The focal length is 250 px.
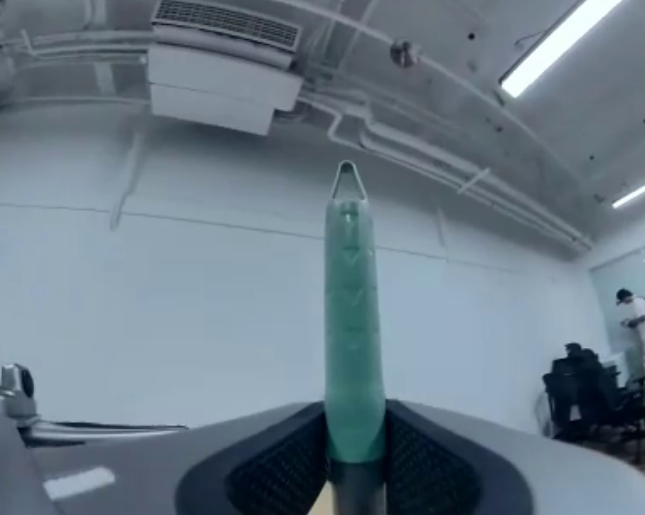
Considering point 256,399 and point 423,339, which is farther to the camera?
point 423,339

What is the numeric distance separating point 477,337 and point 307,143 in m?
2.398

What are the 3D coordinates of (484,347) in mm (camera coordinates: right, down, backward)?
(1495, 833, -1992)

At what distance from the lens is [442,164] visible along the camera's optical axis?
2.058m

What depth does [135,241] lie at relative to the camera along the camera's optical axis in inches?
56.78

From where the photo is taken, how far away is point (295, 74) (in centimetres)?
145.6

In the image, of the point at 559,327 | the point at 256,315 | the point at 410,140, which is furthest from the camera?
the point at 559,327

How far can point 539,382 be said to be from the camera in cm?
206.4

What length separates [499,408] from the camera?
174.9 cm

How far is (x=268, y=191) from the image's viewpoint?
192.7cm

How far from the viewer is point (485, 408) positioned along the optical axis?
1.710 meters

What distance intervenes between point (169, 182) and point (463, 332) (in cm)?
263.9

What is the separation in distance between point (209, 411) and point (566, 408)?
2947 mm

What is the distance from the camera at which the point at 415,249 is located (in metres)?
2.191

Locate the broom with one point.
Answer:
(352, 302)

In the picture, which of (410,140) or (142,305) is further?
(410,140)

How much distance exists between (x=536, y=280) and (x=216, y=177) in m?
4.024

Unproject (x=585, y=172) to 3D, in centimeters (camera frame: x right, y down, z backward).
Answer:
(417.5, -151.2, -279.6)
